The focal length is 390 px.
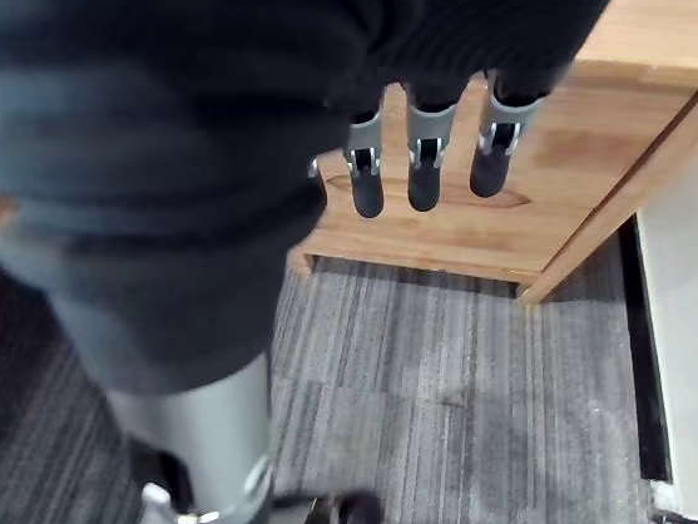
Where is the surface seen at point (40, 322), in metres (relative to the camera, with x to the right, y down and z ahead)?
(-0.597, 0.118, 0.767)

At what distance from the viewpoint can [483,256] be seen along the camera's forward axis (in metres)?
0.653

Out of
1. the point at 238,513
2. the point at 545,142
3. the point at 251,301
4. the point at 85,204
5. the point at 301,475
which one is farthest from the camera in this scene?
the point at 301,475

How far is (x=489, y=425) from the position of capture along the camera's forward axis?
2.212 ft

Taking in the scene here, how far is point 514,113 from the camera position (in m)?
0.137

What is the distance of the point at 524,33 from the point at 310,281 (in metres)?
0.714

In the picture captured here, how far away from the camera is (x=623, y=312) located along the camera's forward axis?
744 millimetres

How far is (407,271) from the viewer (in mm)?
786

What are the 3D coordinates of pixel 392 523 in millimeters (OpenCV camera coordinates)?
(69, 410, 619)

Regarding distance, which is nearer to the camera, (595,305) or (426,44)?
(426,44)

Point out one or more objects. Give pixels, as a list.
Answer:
- wooden nightstand [618,97]

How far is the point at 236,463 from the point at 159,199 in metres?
0.106

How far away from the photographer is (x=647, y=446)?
65.5 cm

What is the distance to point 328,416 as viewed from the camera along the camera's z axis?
68.3 centimetres

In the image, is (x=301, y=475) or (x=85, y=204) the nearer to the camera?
(x=85, y=204)

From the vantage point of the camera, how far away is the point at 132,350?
0.090 meters

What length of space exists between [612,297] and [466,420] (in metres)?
0.370

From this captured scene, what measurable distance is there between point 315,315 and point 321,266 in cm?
10.1
